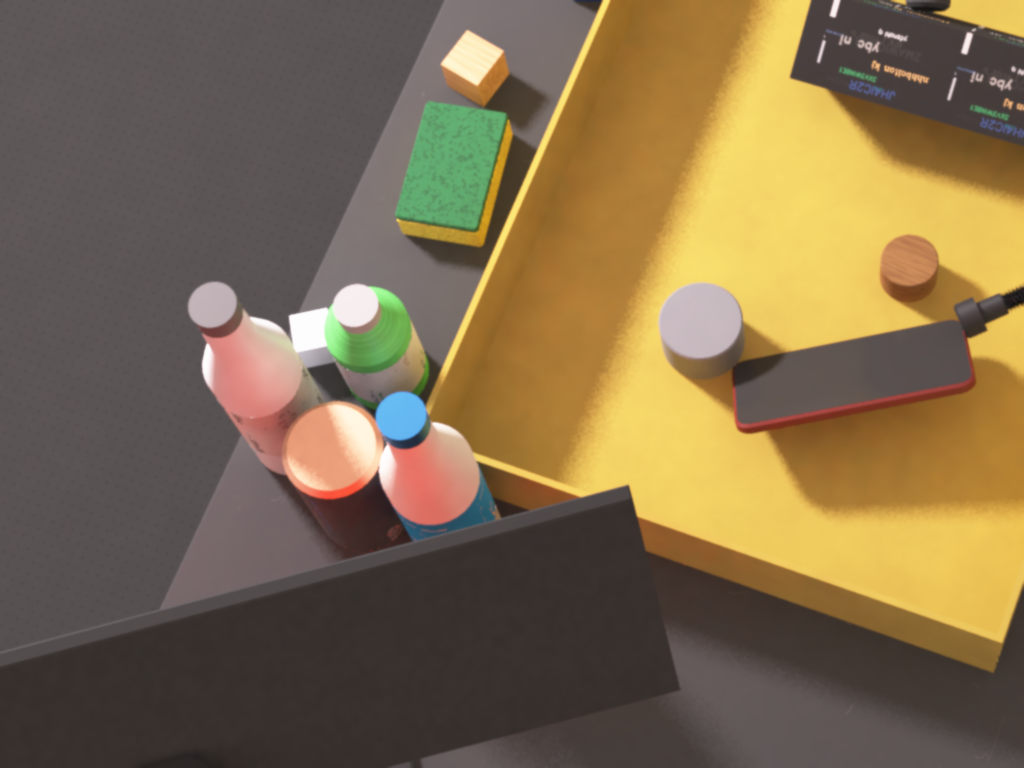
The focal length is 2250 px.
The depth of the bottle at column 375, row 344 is 1.49 meters.
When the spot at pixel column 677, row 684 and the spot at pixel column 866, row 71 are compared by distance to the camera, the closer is the spot at pixel column 677, row 684.
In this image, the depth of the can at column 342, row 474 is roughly 1.43 meters.
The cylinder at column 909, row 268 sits 1.53 meters from the camera.
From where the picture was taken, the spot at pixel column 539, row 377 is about 1.57 meters away.
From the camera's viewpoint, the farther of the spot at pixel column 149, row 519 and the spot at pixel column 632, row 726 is the spot at pixel column 149, row 519.
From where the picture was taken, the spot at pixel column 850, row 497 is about 1.51 meters away.
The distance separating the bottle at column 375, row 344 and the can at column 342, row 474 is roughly 0.10 meters.
